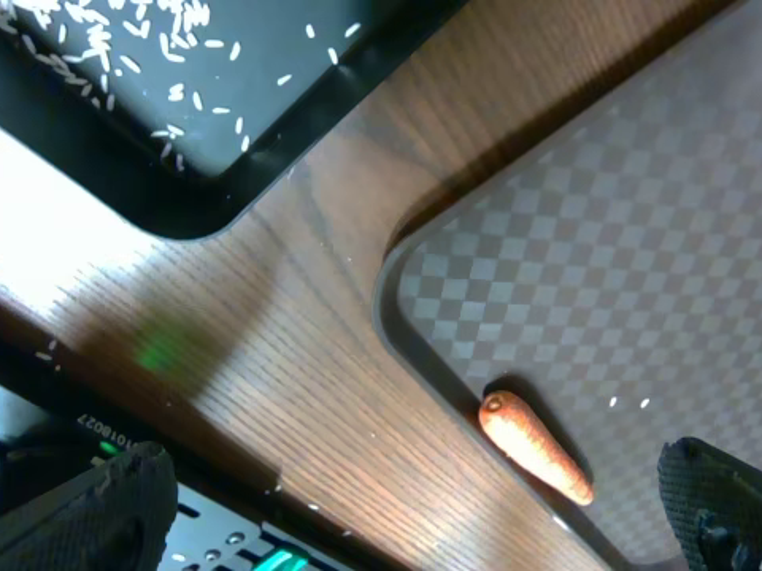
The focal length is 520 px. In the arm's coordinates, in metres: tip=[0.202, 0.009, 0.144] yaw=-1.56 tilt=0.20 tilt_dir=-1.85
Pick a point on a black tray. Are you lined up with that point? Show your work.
Black tray: at (181, 205)
Going straight down, the gripper lands at: (345, 195)
Offset right in the image ~ -0.064 m
Offset up in the image ~ 0.006 m
Image right, in the arm's axes = (cos(yaw), sin(yaw)) = (cos(-1.56), sin(-1.56)) = (0.011, -1.000)
Image up, in the arm's axes = (-sin(yaw), cos(yaw)) = (1.000, 0.011)
Move = offset right * image right + offset up * image up = -0.064 * (0.011, -1.000) + 0.006 * (1.000, 0.011) = (0.005, 0.064) m
Goal = tip + move = (0.202, 0.009) + (0.005, 0.064) = (0.207, 0.073) m
Length of the move = sqrt(0.005**2 + 0.064**2) = 0.064 m
Lined up (within 0.02 m)? 0.064 >= 0.02, so no
